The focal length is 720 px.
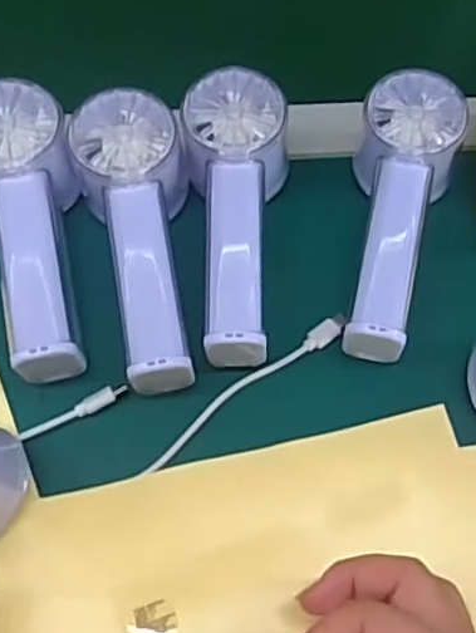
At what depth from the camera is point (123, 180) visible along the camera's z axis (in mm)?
372

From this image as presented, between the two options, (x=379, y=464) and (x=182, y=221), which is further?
(x=182, y=221)

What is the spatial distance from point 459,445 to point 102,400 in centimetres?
17.5

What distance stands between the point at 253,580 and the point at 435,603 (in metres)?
0.085

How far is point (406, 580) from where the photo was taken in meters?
0.274

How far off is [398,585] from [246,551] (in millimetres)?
76

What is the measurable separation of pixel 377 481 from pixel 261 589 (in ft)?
0.237

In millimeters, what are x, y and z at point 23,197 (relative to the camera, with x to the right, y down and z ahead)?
(-107, -60, 370)

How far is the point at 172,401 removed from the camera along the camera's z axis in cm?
36.3

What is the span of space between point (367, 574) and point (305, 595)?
0.025 meters

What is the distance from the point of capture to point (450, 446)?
34.4 centimetres

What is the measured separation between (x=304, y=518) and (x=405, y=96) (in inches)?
8.74

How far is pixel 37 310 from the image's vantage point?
34.6cm

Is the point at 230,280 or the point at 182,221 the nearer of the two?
the point at 230,280

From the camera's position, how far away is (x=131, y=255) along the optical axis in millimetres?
358

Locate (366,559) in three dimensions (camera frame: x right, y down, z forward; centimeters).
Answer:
(5.1, 9.6, 28.3)

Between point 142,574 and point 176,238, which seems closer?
point 142,574

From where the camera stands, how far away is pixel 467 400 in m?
0.350

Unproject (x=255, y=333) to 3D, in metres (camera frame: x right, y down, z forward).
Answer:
(0.009, 0.008, 0.338)

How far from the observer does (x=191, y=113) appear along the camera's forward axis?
381 mm

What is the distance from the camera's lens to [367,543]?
32.6 cm
